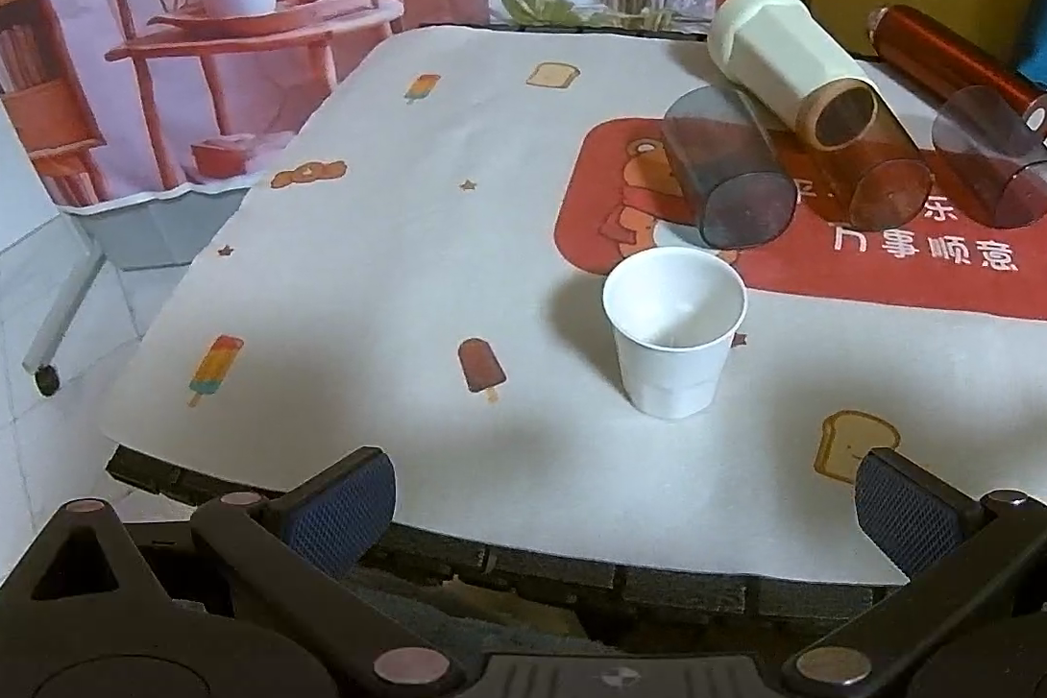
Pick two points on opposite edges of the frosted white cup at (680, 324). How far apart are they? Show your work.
Real span ≈ 8.0 cm
Edge pixels: (661, 247), (702, 409)
Apparent span = sqrt((702 - 661)^2 + (409 - 247)^2) = 167 px
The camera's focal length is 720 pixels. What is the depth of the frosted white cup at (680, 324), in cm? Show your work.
Depth = focal length * real span / apparent span = 720 * 8.0 / 167 = 34.5 cm
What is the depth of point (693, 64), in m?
0.596
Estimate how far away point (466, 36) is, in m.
0.639
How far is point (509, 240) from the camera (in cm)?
43.6
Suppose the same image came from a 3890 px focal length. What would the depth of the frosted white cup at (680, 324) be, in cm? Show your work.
Depth = focal length * real span / apparent span = 3890 * 8.0 / 167 = 186.3 cm
